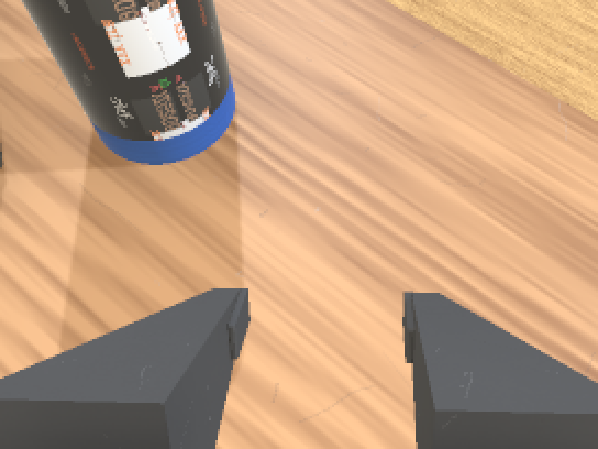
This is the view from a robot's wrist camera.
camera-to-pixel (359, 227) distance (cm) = 22.3
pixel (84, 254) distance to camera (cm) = 22.5
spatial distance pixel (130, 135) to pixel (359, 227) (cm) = 8.7
